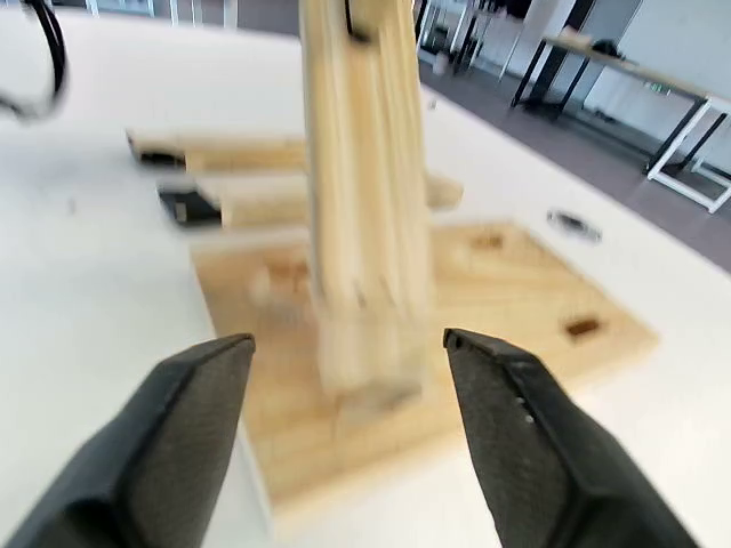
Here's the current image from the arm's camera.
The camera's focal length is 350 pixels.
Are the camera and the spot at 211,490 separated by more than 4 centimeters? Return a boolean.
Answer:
true
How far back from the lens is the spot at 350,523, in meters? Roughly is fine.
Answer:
0.14 meters
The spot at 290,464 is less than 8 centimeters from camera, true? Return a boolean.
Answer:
false
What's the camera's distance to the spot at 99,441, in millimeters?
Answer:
55 millimeters
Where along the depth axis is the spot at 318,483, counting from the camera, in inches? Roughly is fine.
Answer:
6 inches
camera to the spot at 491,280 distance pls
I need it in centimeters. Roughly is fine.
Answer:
27 centimeters
